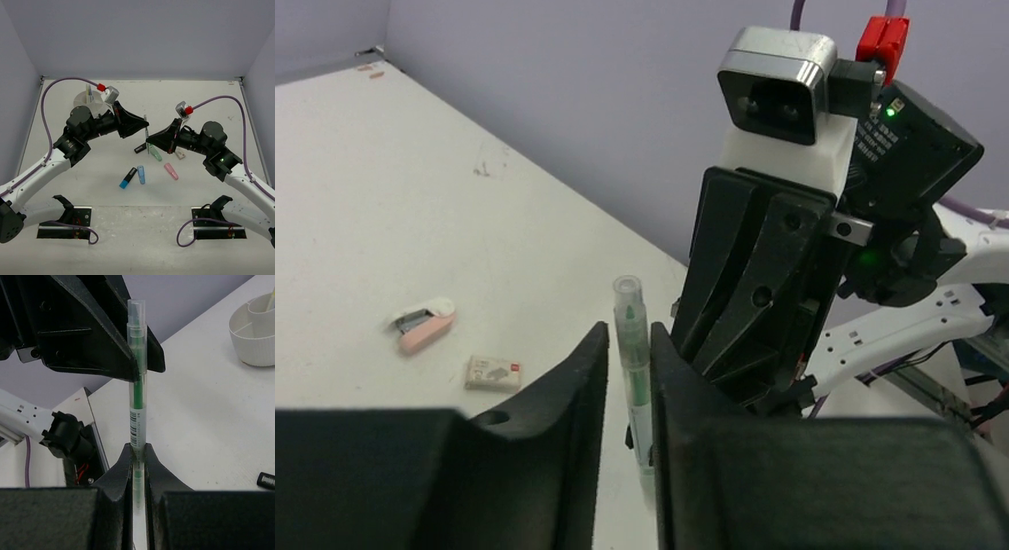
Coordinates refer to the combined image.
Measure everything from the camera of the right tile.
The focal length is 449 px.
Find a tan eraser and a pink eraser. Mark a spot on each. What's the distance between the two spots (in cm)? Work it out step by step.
Tan eraser: at (494, 371), depth ≈ 46.8 cm
Pink eraser: at (425, 328), depth ≈ 45.3 cm
Offset in the image plane ≈ 8.1 cm
Depth offset = 46.8 − 45.3 = 1.5 cm
Straight-line distance = √(offset in the image plane² + depth offset²) = √(8.1² + 1.5²) = 8.2 cm
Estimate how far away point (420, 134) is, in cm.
66.1
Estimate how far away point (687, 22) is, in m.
0.613
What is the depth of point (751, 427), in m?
0.034
